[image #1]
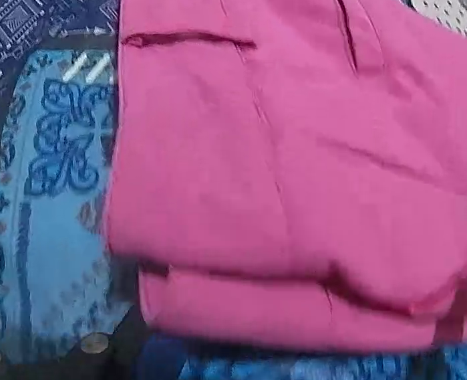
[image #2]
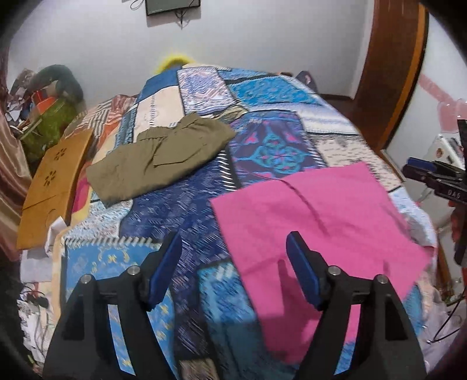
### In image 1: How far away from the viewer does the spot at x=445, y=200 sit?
Roughly 147 mm.

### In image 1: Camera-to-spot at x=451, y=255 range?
Close to 133 mm.

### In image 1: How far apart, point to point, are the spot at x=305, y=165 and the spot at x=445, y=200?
Straight line: 63 mm.

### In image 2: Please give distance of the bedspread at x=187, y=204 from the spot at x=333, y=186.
My estimate is 211 mm.

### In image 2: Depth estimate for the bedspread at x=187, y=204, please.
I'd say 254 mm.

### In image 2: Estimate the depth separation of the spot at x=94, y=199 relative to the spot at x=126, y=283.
The spot at x=94, y=199 sits 246 mm further back.

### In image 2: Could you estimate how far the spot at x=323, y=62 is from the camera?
Estimated at 1406 mm.

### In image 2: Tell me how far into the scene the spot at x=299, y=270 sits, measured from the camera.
Its depth is about 88 mm.

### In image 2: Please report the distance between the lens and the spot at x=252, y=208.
Approximately 197 mm.

